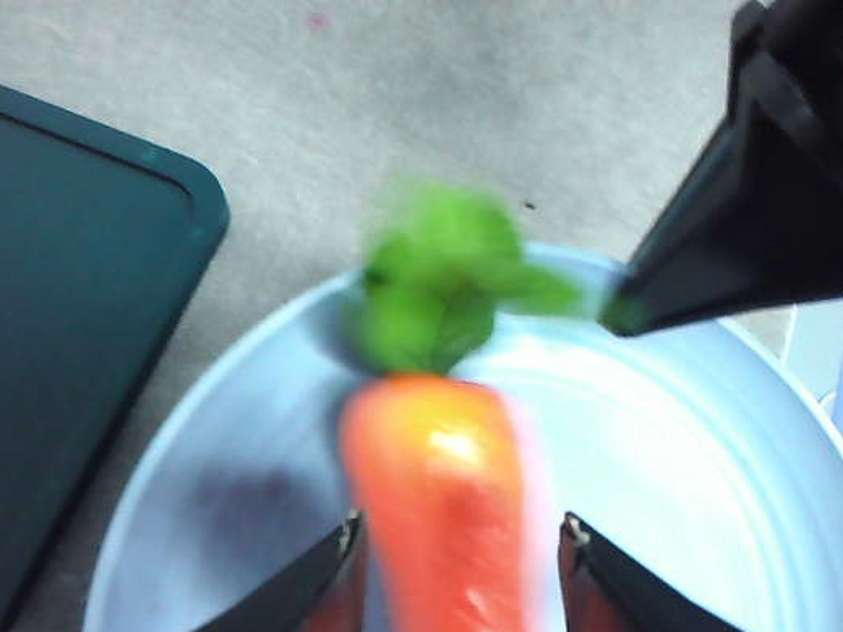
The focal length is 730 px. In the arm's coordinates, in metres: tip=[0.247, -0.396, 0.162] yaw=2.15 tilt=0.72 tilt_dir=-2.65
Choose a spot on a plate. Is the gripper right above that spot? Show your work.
Plate: pixel (676, 438)
Spot straight below the gripper: (448, 571)
Error right in the image ≈ 0.089 m
Error up in the image ≈ 0.058 m
Image right, in the arm's axes = (cos(yaw), sin(yaw)) = (cos(2.15), sin(2.15)) = (-0.547, 0.837)
Image up, in the arm's axes = (-sin(yaw), cos(yaw)) = (-0.837, -0.547)
Move = error right × image right + error up × image up = 0.089 × (-0.547, 0.837) + 0.058 × (-0.837, -0.547) = (-0.097, 0.043) m
Target = tip + move = (0.247, -0.396) + (-0.097, 0.043) = (0.150, -0.353) m
Length of the move = √((-0.097)² + 0.043²) = 0.106 m
Lined up (within 0.02 m)? 0.106 ≥ 0.02, so no
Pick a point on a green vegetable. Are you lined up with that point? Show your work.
Green vegetable: pixel (446, 263)
Spot straight below the gripper: (448, 571)
Error right in the image ≈ 0.000 m
Error up in the image ≈ 0.086 m
Image right, in the arm's axes = (cos(yaw), sin(yaw)) = (cos(2.15), sin(2.15)) = (-0.547, 0.837)
Image up, in the arm's axes = (-sin(yaw), cos(yaw)) = (-0.837, -0.547)
Move = error right × image right + error up × image up = 0.000 × (-0.547, 0.837) + 0.086 × (-0.837, -0.547) = (-0.072, -0.047) m
Target = tip + move = (0.247, -0.396) + (-0.072, -0.047) = (0.175, -0.443) m
Length of the move = √((-0.072)² + (-0.047)²) = 0.086 m
Lined up (within 0.02 m)? 0.086 ≥ 0.02, so no
